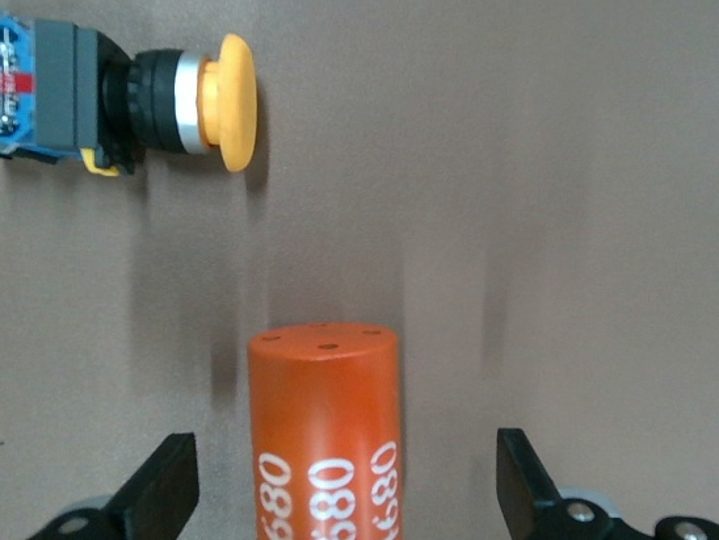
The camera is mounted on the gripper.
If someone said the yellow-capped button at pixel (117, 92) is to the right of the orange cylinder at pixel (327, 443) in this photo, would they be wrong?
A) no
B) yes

B

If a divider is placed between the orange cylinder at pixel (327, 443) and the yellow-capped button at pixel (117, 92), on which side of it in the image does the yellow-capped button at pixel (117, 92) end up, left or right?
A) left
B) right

A

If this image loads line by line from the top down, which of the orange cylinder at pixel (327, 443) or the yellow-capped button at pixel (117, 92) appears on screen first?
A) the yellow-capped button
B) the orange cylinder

A

